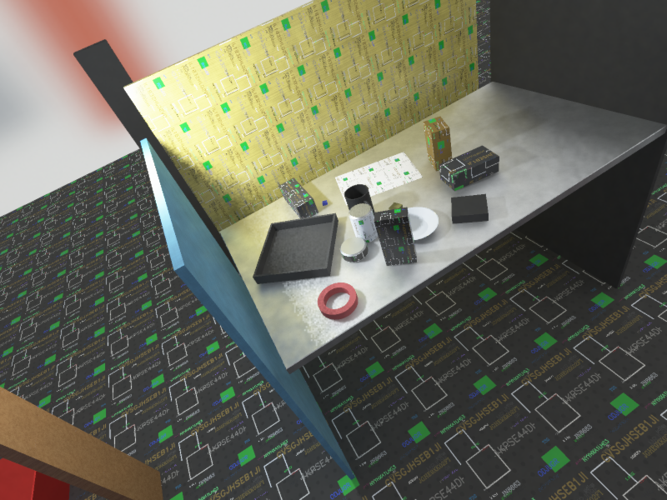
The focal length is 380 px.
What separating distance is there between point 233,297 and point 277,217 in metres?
0.494

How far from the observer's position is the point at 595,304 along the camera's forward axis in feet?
5.666

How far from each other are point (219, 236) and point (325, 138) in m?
1.096

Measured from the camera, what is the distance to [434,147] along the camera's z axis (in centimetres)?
132.6

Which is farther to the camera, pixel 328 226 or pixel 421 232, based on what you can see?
pixel 328 226

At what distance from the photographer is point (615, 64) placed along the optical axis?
4.120ft

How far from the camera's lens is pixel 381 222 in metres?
1.014

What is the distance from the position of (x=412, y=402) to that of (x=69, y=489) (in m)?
1.686

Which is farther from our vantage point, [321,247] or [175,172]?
[175,172]

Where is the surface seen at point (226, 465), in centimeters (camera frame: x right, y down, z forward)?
(-47.5, 95.6, 168.9)

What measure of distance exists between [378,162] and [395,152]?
8.8 centimetres

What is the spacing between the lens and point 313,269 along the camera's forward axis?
115.8 cm

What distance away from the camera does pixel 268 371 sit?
3.065 feet

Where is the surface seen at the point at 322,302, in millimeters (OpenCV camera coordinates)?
(-32, 149, 1068)

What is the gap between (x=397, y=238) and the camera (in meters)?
1.048

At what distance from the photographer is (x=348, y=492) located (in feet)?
4.852

